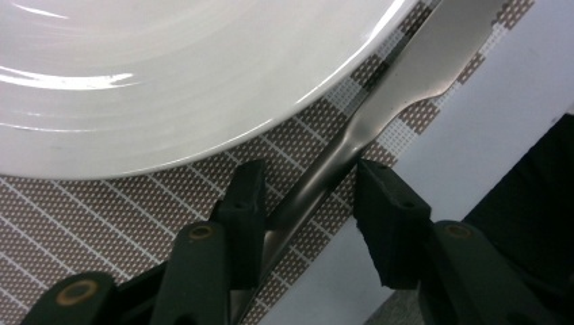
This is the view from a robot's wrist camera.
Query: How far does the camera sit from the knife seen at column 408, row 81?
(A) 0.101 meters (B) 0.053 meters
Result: A
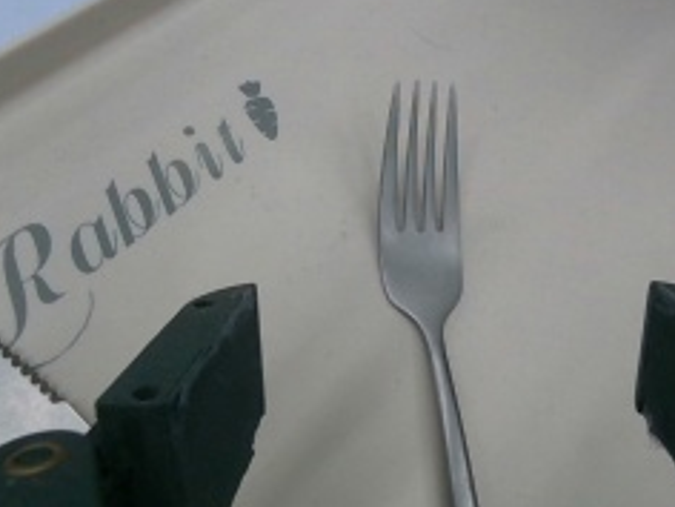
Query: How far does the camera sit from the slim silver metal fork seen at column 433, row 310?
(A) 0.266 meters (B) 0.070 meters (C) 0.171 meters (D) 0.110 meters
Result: C
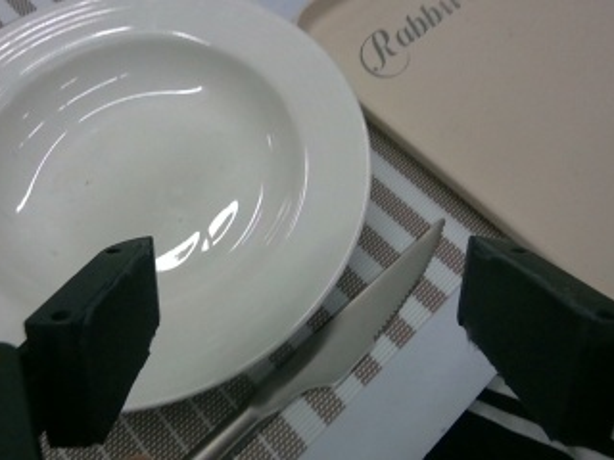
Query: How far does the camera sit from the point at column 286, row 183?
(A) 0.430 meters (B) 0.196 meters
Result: B
